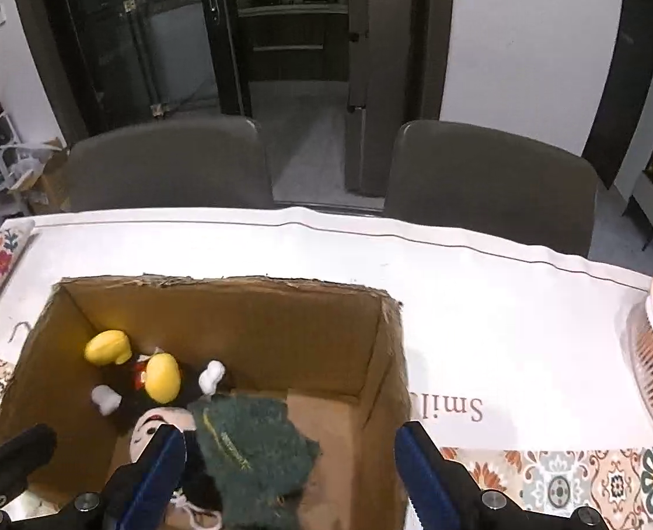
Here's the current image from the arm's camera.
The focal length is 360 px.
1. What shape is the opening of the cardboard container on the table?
Roughly rectangular
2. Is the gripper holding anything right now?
No, its two jaws are spread apart with nothing gripped between them.
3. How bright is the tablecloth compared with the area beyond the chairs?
The white tablecloth is brightly lit, while the area beyond the chairs is darker.
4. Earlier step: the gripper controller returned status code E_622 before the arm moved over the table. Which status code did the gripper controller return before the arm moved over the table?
The gripper controller returned status code E_622.
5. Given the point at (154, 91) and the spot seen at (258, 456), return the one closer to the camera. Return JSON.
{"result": "spot seen at (258, 456)"}
